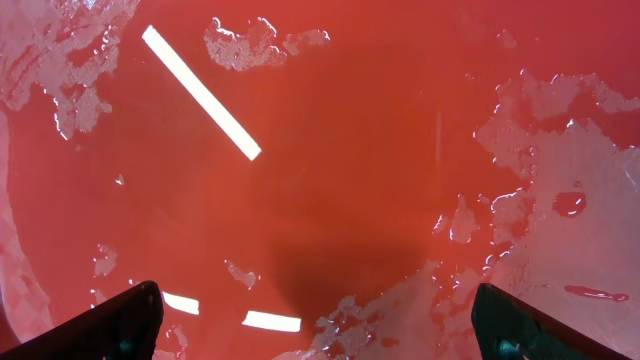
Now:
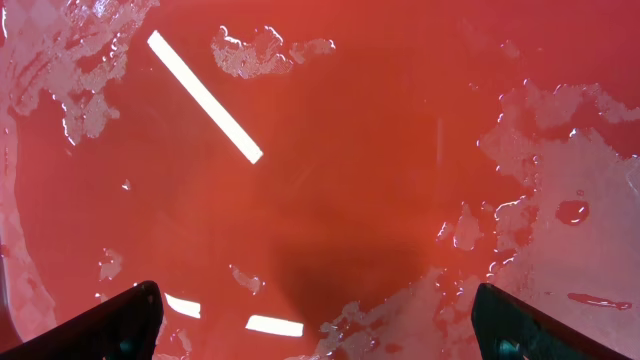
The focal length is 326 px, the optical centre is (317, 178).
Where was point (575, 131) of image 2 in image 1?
[572, 122]
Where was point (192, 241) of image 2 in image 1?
[187, 236]
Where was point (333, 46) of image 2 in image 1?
[327, 37]
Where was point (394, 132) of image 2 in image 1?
[389, 124]
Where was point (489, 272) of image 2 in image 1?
[486, 265]
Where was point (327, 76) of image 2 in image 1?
[321, 68]
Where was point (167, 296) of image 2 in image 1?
[164, 293]
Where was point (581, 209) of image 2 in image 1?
[578, 201]
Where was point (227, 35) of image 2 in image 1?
[220, 27]
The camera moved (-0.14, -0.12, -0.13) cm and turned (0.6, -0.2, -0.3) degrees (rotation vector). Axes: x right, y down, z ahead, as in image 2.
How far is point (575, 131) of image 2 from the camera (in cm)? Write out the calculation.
Match in image 1: (572, 122)
Lens distortion: small
With the camera's turn undone = (572, 122) rotated by (-0.6, 0.2, 0.3) degrees = (574, 127)
Parallax in y = 127 - 131 = -4 px, too small to triangulate
Depth by eye ~ 10.4 cm
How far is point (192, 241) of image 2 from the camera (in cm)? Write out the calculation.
Match in image 1: (187, 236)
Lens distortion: small
With the camera's turn undone = (187, 236) rotated by (-0.6, 0.2, 0.3) degrees = (188, 239)
Parallax in x = 188 - 192 = -4 px, too small to triangulate
Depth by eye ~ 14.3 cm
